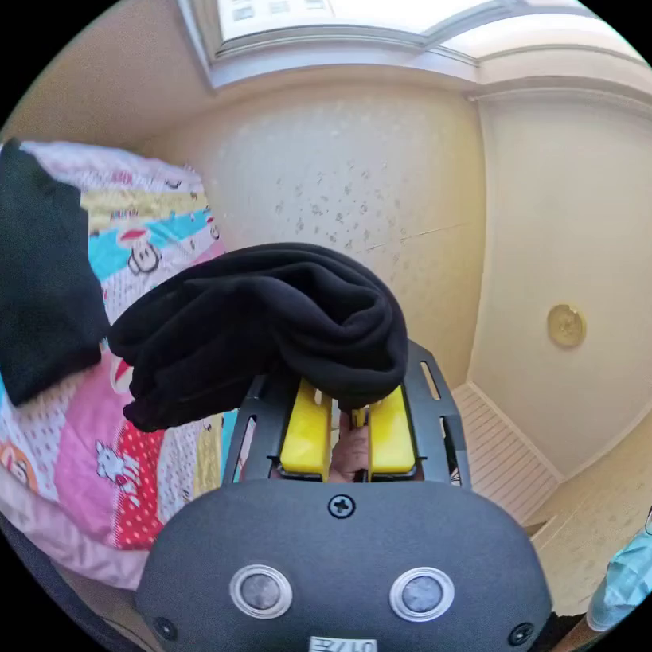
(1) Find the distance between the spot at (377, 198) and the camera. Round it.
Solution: Its depth is about 54 in.
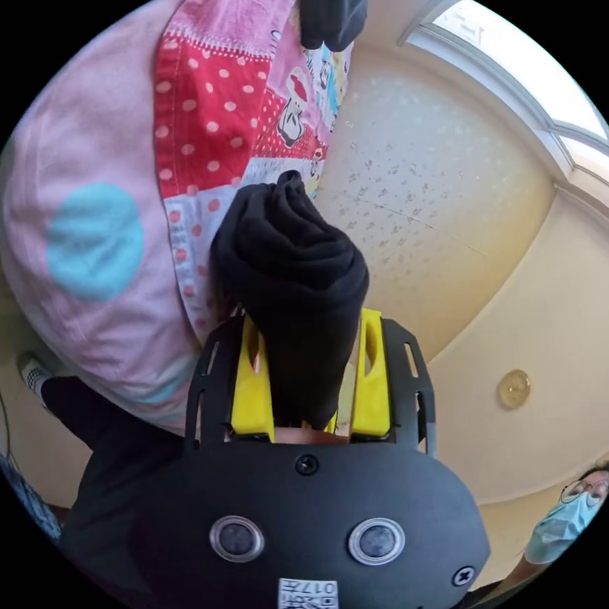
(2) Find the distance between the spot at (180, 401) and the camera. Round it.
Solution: Its depth is about 8 in.
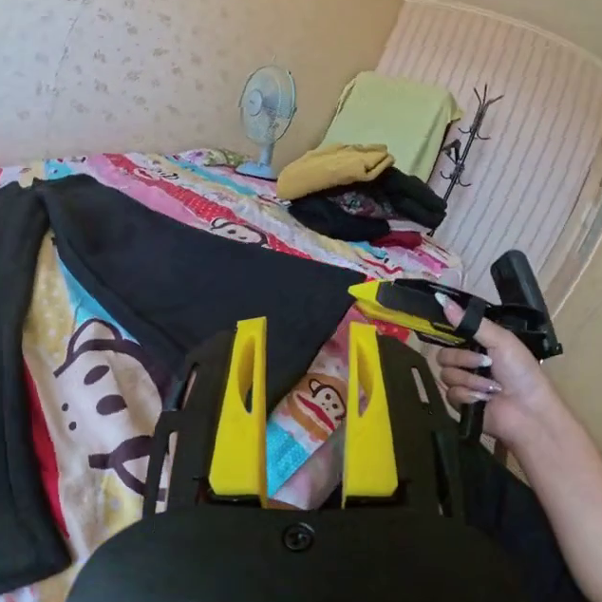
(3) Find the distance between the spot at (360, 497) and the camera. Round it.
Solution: Its depth is about 2 in.
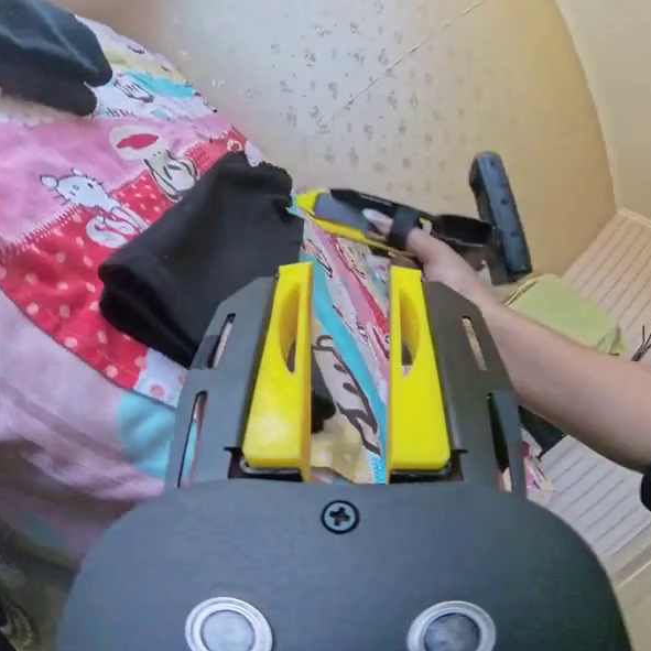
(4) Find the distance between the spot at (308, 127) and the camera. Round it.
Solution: Its depth is about 54 in.
